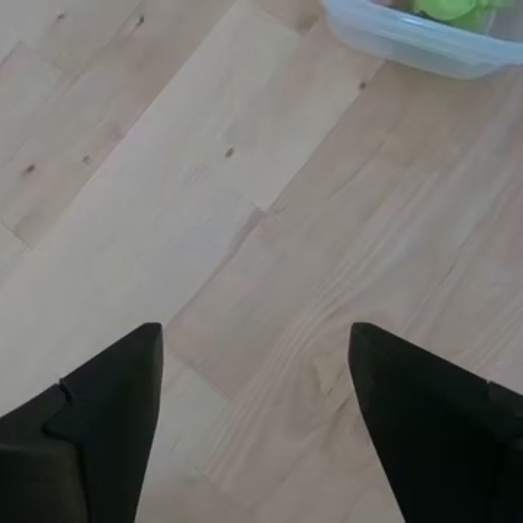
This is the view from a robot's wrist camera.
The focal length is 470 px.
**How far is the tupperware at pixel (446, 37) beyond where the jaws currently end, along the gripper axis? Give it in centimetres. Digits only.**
14.3

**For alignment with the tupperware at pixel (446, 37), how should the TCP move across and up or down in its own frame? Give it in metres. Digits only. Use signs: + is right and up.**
0.096, 0.082

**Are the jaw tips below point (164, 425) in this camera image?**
no

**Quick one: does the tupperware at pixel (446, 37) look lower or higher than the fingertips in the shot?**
higher

